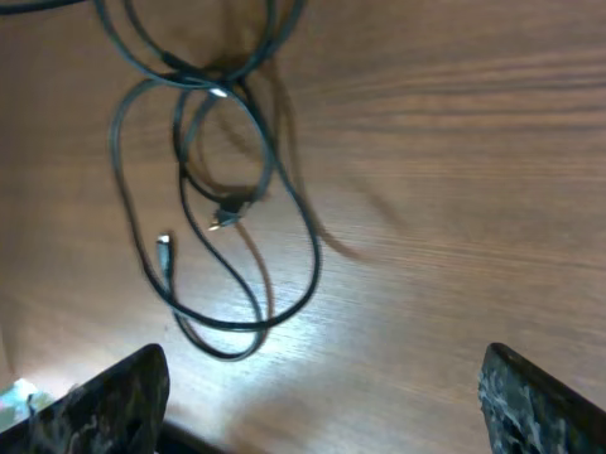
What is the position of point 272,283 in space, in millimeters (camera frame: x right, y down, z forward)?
(-25, 46, 337)

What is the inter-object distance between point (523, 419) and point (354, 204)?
0.682 feet

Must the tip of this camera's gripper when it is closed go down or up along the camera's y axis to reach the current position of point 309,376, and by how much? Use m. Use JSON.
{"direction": "down", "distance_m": 0.087}

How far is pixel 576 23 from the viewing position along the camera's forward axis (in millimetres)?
184

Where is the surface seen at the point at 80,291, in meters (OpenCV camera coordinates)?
(-0.293, 0.086, 0.552)

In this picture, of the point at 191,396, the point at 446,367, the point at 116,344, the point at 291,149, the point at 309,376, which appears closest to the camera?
the point at 446,367

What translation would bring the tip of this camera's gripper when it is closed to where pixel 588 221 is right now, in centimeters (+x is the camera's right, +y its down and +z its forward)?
(13.8, -3.7, 10.1)

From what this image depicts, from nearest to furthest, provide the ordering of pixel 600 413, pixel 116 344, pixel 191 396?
pixel 600 413
pixel 191 396
pixel 116 344

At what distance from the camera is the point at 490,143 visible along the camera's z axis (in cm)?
21.6

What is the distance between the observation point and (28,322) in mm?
688

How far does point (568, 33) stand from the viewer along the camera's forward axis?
7.34 inches

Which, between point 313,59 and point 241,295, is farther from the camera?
point 241,295

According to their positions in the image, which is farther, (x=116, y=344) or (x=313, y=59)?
(x=116, y=344)

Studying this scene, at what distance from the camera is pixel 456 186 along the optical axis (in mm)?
232

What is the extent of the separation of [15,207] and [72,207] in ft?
0.58

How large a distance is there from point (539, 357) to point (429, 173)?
121mm

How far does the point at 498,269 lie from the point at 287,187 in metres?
0.16

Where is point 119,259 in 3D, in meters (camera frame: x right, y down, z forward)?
(-0.208, 0.037, 0.475)

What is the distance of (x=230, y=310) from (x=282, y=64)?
21.5cm

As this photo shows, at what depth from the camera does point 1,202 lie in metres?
0.65

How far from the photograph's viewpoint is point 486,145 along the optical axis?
0.22 meters

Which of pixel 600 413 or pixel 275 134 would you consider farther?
pixel 275 134

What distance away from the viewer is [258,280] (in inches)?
13.61

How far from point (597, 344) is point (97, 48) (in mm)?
483

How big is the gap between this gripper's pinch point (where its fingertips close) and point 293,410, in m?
0.29

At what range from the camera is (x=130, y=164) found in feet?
1.39

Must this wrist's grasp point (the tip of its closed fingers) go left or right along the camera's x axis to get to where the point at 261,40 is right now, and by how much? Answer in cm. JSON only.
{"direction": "left", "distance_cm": 3.3}
